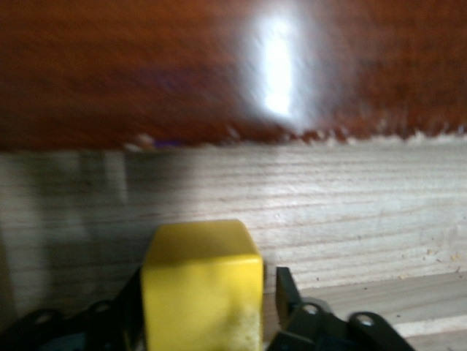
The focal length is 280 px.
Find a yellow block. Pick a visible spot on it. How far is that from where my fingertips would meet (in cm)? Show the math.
Where the fingertips would meet: at (216, 279), depth ~ 16.4 cm
Yellow block: at (201, 273), depth ~ 11.7 cm
Forward = object depth - fingertip depth = 11.7 - 16.4 = -4.7 cm
Right of the fingertips ~ -0.3 cm
Down from the fingertips ~ -2.0 cm
Total distance = sqrt(forward**2 + right**2 + down**2) = sqrt((-4.7)**2 + (-0.3)**2 + (-2.0)**2) = 5.1 cm
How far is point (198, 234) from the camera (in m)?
0.15
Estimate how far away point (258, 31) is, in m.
0.07
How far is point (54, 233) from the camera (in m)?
0.15
